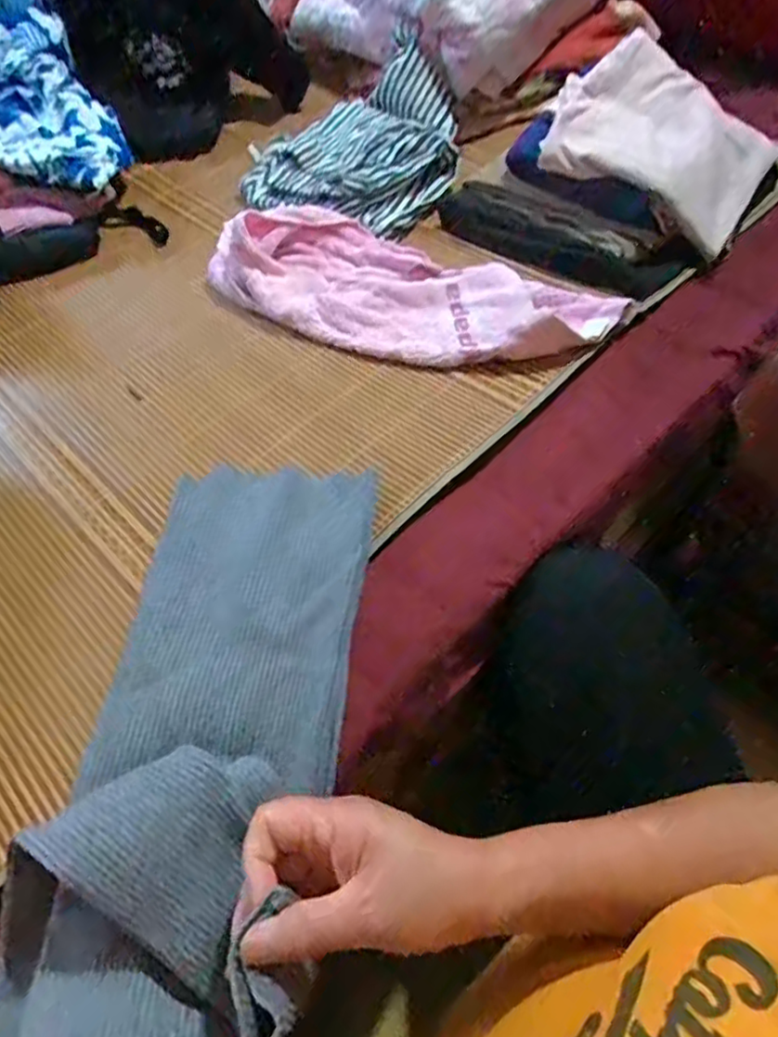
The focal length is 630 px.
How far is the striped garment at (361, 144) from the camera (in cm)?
82.5
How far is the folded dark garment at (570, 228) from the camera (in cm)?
71.3
